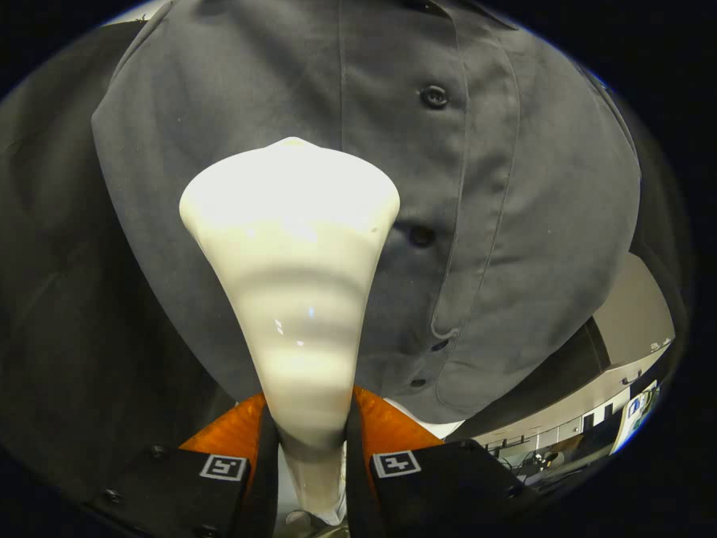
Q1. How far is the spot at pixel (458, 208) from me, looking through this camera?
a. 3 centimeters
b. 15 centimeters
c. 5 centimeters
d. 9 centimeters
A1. b.

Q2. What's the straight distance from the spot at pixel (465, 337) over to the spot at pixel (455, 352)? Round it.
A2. 2 centimeters

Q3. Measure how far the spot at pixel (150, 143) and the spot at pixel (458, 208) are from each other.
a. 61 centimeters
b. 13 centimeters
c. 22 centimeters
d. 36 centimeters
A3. c.

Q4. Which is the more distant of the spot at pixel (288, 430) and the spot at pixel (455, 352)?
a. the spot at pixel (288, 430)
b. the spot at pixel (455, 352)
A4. b.

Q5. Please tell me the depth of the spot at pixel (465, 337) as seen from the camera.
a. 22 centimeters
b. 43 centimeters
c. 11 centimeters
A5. a.

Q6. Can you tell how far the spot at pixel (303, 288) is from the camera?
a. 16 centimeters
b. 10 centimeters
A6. b.

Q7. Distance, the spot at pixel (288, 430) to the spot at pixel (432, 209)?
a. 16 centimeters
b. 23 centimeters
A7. a.

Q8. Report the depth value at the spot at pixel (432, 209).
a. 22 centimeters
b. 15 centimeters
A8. b.

